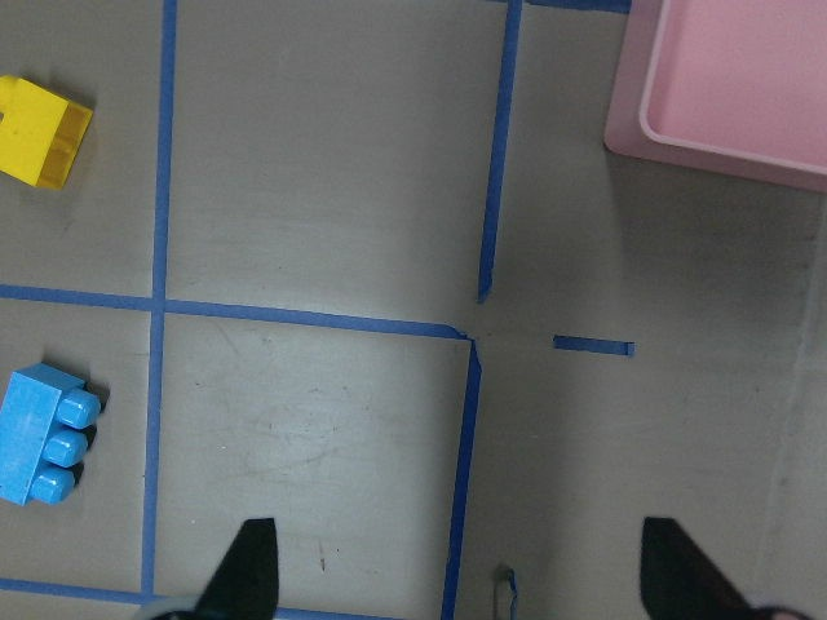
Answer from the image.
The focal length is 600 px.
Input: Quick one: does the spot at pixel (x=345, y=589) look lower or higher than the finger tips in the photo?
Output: lower
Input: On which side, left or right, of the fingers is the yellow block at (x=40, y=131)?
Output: left
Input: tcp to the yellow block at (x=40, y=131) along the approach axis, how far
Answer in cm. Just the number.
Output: 26.1
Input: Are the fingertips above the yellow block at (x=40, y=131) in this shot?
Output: no
